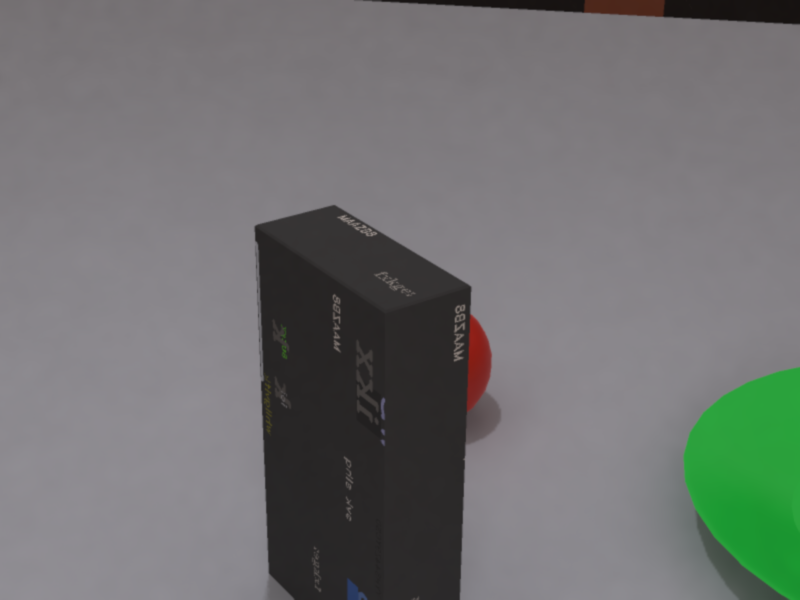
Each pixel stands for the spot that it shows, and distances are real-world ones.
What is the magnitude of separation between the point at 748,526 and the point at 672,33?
87.2 cm

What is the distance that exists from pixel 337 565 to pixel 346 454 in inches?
2.26

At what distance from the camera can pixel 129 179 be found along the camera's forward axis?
40.82 inches

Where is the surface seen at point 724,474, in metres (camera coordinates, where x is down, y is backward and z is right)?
(0.083, -0.662, 0.155)

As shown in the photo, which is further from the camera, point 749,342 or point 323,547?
point 749,342

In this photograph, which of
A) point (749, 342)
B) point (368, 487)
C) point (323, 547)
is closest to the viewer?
point (368, 487)

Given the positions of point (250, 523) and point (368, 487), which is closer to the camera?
point (368, 487)

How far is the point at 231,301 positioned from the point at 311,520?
313 millimetres

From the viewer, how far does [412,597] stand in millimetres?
540

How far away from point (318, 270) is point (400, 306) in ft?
0.141

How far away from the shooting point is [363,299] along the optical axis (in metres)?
0.485

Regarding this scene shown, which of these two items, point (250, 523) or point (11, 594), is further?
point (250, 523)

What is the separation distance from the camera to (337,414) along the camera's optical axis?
0.523 metres

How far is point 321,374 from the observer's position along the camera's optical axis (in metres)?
0.526

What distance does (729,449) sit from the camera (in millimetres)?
681

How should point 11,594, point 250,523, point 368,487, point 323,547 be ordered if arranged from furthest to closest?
point 250,523 → point 11,594 → point 323,547 → point 368,487

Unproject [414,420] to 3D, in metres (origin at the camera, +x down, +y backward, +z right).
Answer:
(0.044, -0.503, 0.005)

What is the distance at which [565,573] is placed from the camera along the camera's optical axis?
24.38 inches

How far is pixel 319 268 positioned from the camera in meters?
0.506

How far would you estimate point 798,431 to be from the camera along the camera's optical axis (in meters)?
0.709

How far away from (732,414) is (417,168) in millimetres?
423

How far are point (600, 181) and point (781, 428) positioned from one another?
0.372 metres

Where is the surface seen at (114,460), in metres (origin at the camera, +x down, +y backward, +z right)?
(0.081, -0.697, -0.144)
